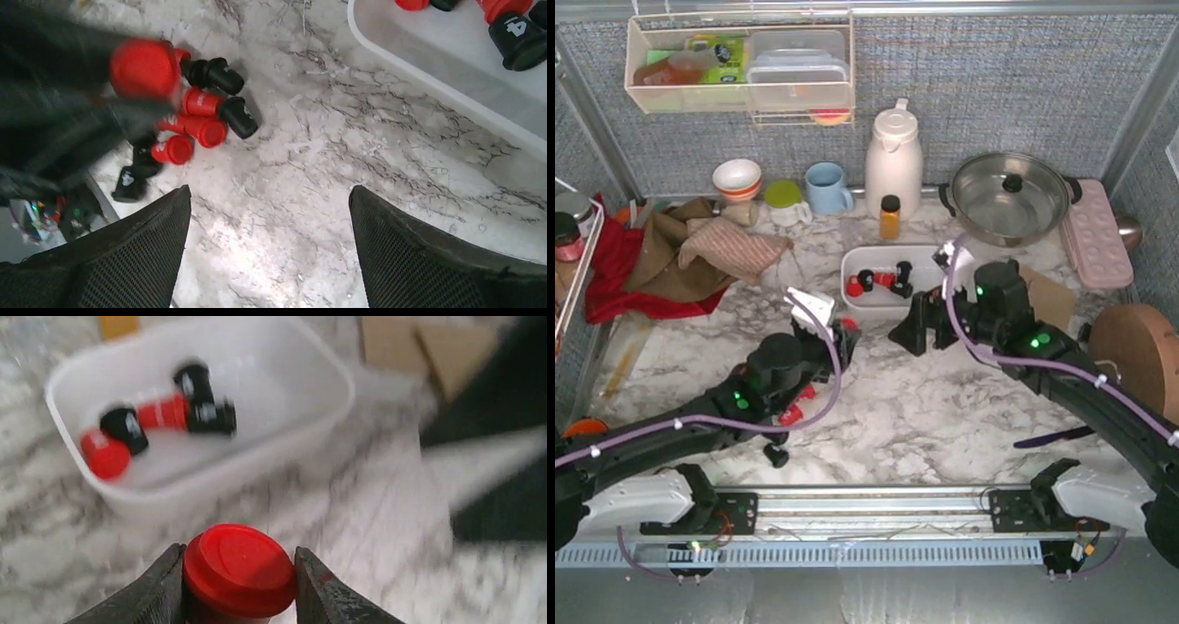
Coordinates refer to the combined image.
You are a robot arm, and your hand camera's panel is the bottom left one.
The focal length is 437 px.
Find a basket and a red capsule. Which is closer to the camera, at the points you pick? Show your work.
Basket: pixel (272, 379), depth ≈ 46.3 cm
Red capsule: pixel (233, 591), depth ≈ 12.3 cm
Depths: 12.3 < 46.3
Closer: red capsule
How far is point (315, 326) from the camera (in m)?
0.52
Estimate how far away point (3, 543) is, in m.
0.34
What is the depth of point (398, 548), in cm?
37.7
